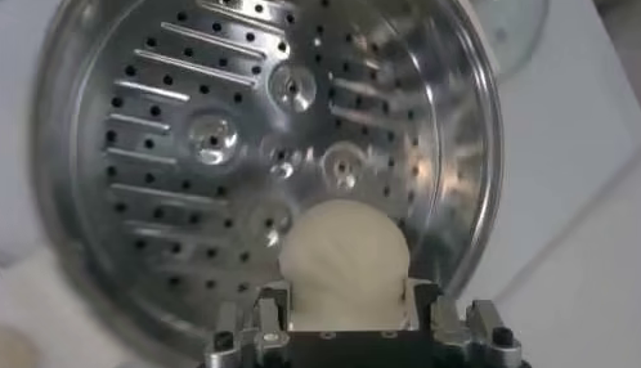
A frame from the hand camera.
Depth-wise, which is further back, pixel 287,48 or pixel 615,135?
pixel 615,135
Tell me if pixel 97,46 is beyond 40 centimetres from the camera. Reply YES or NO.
NO
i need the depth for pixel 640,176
approximately 63.8 centimetres
